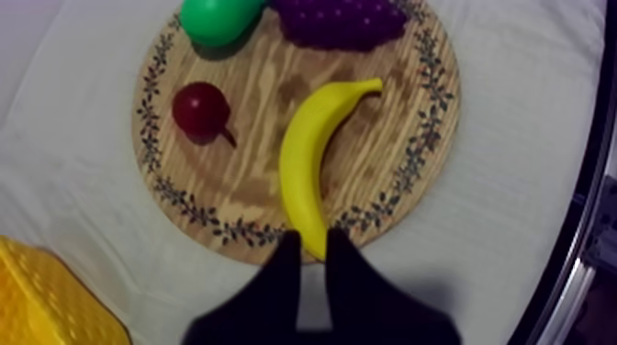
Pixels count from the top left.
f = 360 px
Looking at this photo, what's the depth of the banana at pixel (308, 160)? A rough figure will do.
28 centimeters
What's the 3D distance point (535, 289) to the banana at pixel (308, 160)? A rough figure will do.
24 centimeters
The basket at pixel (47, 304) or point (157, 183), which one's closer?
The basket at pixel (47, 304)
Report the point-to-point distance between the board at pixel (395, 138) and the basket at pixel (47, 304). A rough figure will do.
34 centimeters
What's the camera's distance to point (393, 165)? A rough figure will do.
29 centimeters
